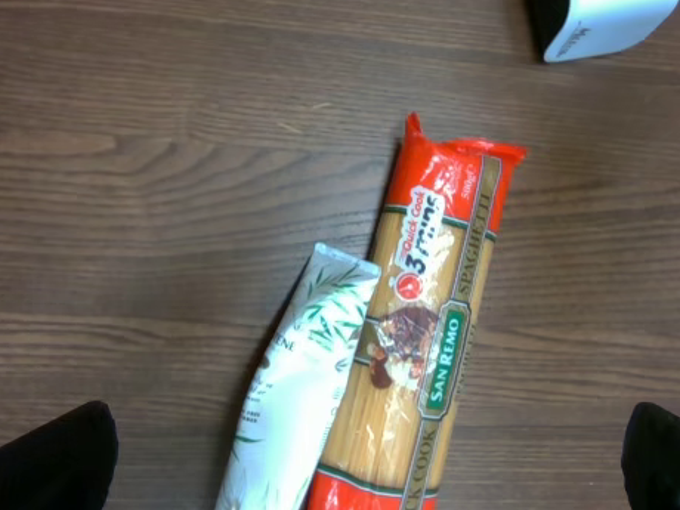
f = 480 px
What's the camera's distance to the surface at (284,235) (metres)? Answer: 0.340 m
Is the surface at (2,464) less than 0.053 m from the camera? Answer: No
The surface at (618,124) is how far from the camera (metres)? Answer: 0.376 m
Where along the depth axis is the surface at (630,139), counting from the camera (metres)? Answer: 0.377 m
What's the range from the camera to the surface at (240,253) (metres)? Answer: 0.336 m
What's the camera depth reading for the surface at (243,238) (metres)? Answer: 0.337 m
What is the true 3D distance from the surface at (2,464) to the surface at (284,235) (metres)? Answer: 0.274 m
